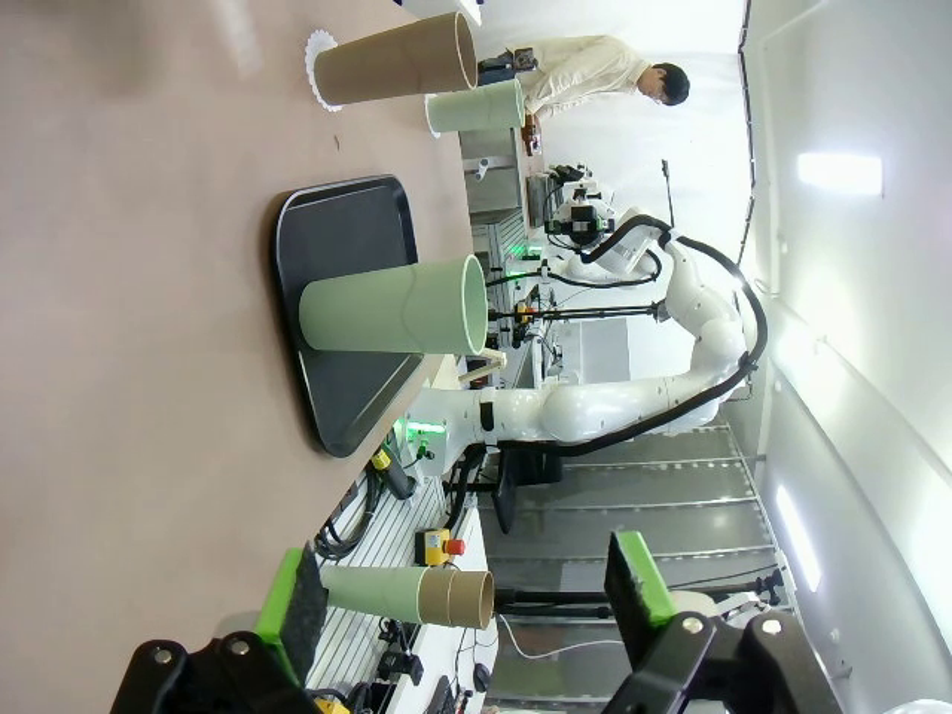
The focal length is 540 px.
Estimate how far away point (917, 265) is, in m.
1.668
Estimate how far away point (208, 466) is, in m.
0.344
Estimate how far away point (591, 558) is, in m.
3.566
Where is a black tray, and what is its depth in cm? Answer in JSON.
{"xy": [338, 229], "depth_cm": 56.5}
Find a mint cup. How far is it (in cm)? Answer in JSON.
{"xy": [424, 308], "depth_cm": 41.9}
